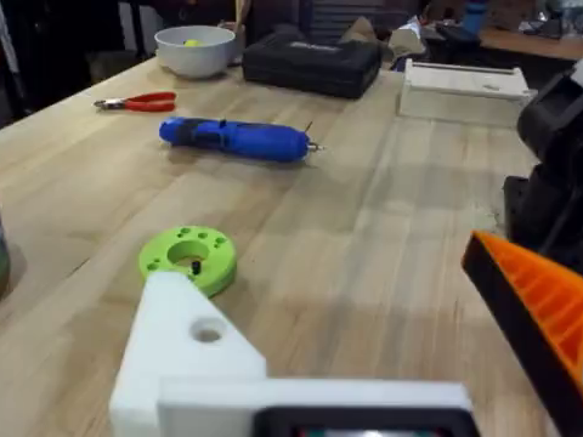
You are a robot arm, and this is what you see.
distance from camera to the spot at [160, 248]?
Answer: 40.5 cm
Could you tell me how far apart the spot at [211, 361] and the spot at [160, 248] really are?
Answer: 30.1 cm
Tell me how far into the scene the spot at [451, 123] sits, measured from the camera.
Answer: 72.7 cm
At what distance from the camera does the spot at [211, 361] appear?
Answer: 12.1 cm
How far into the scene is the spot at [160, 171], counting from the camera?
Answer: 55.7 cm
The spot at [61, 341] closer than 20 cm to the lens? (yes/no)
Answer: no
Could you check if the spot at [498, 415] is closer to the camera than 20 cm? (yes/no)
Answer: no
